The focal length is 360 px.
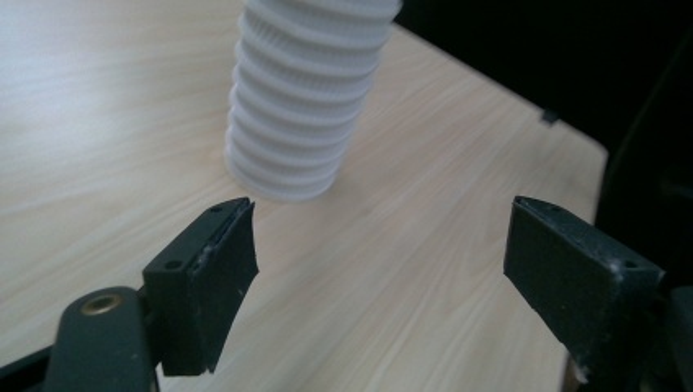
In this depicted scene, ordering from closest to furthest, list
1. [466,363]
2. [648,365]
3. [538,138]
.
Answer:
[648,365] → [466,363] → [538,138]

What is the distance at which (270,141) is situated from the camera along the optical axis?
0.659ft

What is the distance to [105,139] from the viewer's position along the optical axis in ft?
0.727

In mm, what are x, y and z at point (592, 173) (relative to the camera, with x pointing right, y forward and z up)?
(298, 427, 27)

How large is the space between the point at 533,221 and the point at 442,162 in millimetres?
251

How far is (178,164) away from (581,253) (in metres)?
0.222

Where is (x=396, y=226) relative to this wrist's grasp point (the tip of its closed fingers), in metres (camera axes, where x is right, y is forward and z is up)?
(0.025, 0.136, -0.014)

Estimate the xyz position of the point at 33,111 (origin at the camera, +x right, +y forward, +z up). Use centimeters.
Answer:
(-19.4, 21.8, 5.2)

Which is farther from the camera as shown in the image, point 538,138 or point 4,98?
point 538,138

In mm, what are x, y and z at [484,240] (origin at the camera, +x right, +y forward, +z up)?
(105, 269, -34)

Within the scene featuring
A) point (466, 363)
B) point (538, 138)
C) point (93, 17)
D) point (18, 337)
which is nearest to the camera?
point (18, 337)

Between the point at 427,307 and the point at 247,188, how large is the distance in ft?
0.438

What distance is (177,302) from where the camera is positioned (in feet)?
0.212

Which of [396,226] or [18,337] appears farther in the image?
[396,226]

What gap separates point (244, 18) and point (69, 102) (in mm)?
150

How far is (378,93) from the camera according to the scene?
1.270 ft

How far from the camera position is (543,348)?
21.4 centimetres

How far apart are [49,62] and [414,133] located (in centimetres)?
30.0

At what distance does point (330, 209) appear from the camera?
241 millimetres

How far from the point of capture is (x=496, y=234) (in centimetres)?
27.9

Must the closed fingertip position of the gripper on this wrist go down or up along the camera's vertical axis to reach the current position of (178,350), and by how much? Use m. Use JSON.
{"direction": "down", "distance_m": 0.022}

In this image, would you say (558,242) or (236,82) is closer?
(558,242)

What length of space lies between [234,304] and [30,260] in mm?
139

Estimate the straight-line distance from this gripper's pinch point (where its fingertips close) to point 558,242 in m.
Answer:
0.052

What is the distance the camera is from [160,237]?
18.7 centimetres

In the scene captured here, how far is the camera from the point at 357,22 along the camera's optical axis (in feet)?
0.526

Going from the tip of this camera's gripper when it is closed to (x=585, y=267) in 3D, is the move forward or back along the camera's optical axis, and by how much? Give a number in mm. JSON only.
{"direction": "back", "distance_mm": 44}
